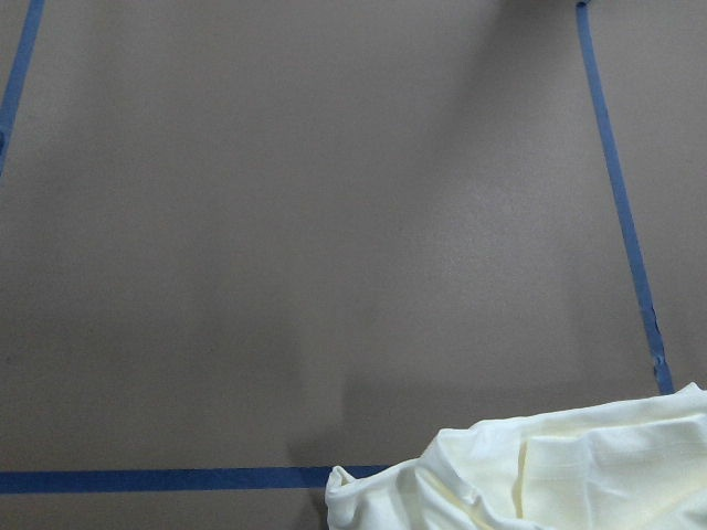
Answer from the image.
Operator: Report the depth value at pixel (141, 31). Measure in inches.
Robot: 13.8 in.
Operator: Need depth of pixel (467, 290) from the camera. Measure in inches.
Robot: 12.2 in.
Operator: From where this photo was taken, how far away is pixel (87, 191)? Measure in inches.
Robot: 12.1 in.
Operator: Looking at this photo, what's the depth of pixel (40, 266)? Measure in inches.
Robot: 11.3 in.
